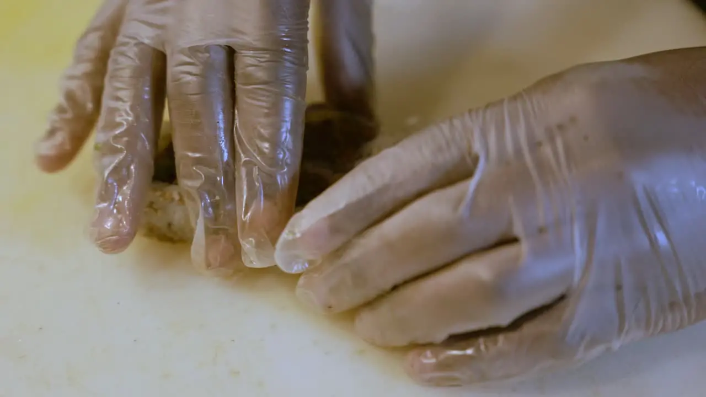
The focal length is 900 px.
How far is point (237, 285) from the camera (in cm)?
29.8
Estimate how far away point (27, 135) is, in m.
0.352
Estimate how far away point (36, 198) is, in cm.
32.8
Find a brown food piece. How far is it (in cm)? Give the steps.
Position in the image: (314, 173)
Edge pixels: (145, 211), (373, 130)
Size in pixels = sqrt((373 - 145)^2 + (211 - 130)^2) = 242 px
Physical size: about 8.5 cm
Depth = focal length * physical size / size in pixels = 900 * 8.5 / 242 = 31.6 cm
